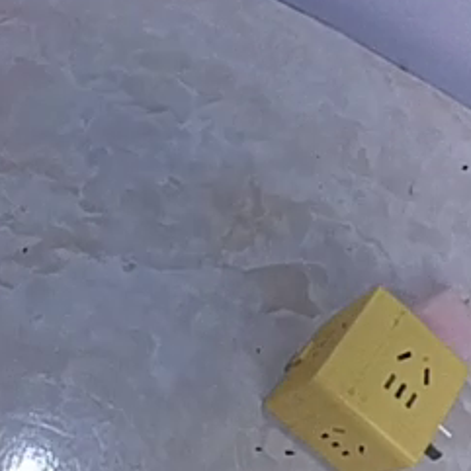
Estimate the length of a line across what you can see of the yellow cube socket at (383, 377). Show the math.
Actual size ~ 8.0 cm
Opposite edges: (317, 456), (427, 326)
Size in the image = sqrt((427 - 317)**2 + (456 - 326)**2) = 170 px
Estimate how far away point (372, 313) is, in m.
0.294
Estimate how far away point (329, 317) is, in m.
0.355
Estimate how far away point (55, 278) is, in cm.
30.9
